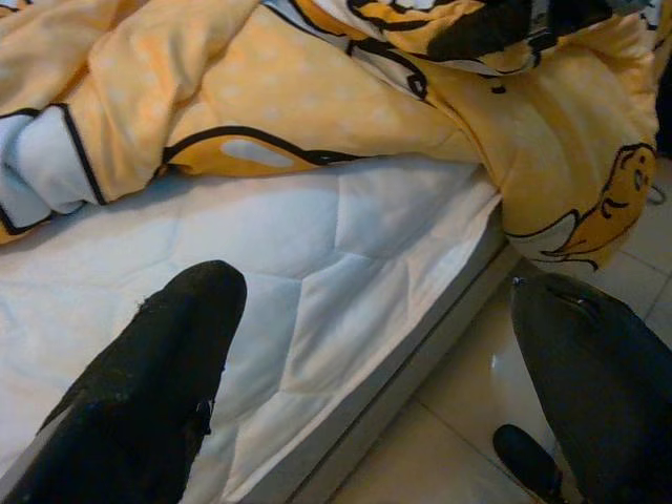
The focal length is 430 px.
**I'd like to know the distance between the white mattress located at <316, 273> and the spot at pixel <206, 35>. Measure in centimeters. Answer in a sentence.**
The real-world distance between the white mattress located at <316, 273> and the spot at pixel <206, 35> is approximately 19 centimeters.

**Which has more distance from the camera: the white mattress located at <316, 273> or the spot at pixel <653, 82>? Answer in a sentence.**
Comparing how far the spot at pixel <653, 82> and the white mattress located at <316, 273> are from the camera, the farther is the spot at pixel <653, 82>.

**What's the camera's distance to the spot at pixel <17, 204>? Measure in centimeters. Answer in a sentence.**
The distance from the camera to the spot at pixel <17, 204> is 27 centimeters.

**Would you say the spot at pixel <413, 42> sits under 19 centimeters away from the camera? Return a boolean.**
False

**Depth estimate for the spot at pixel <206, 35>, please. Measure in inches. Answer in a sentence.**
The estimated depth of the spot at pixel <206, 35> from the camera is 12 inches.

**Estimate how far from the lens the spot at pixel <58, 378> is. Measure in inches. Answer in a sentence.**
In this image, the depth of the spot at pixel <58, 378> is roughly 10 inches.

